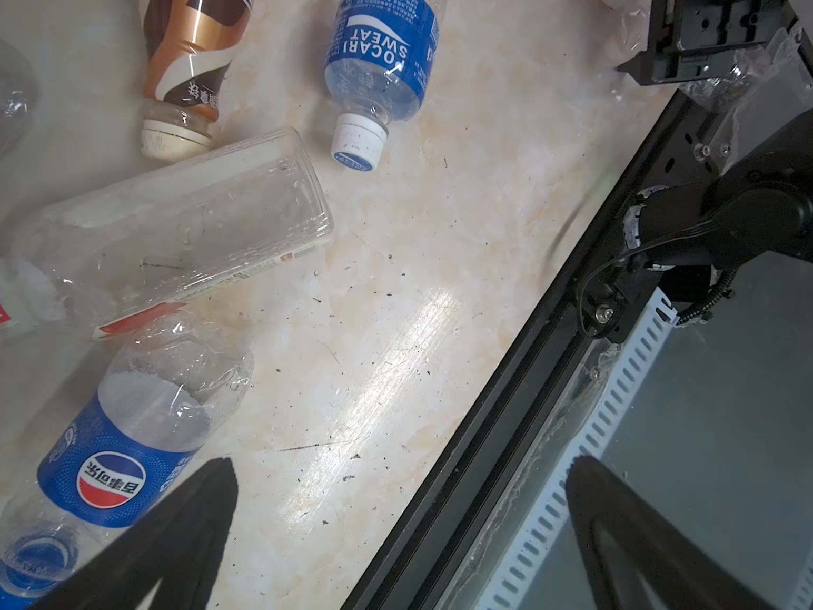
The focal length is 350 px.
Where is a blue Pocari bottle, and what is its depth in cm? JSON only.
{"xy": [380, 55], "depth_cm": 19.1}
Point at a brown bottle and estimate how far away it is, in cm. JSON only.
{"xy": [194, 50], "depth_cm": 18.4}
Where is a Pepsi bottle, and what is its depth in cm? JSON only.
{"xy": [117, 458], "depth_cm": 16.0}
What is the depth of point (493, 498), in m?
0.283
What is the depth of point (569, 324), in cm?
30.3
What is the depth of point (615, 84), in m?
0.319
